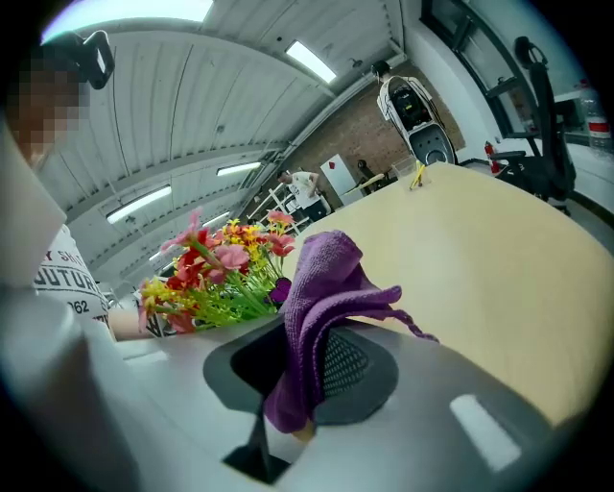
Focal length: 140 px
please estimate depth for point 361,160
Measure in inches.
It's 106.2 in away.
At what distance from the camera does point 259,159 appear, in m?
About 3.960 m.
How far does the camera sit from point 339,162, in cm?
Point 339,162 sits about 300.1 cm away.
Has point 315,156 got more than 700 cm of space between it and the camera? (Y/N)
N.
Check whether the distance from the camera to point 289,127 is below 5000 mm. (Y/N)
Y.
